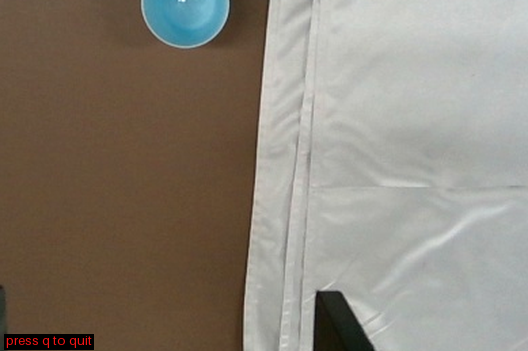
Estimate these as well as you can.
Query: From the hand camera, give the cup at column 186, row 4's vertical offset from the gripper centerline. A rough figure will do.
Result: 14 centimeters up
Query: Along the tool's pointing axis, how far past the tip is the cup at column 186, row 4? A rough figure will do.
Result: 38 centimeters
